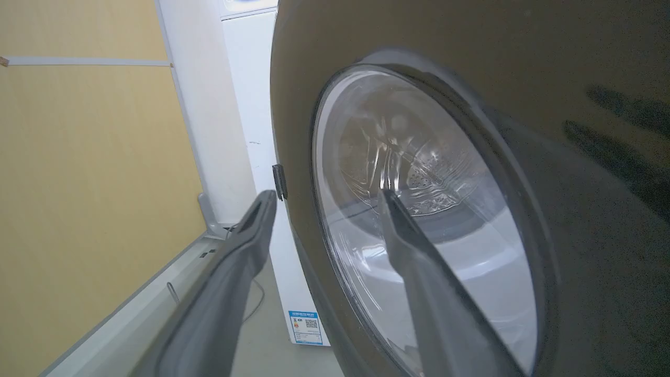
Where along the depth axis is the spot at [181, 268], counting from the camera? 1008 millimeters
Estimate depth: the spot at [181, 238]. 999 millimeters
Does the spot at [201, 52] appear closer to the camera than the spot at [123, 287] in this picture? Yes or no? no
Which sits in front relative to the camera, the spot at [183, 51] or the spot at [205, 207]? the spot at [183, 51]
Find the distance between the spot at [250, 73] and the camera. 402 millimeters
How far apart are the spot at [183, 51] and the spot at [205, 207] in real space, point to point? 623 millimeters
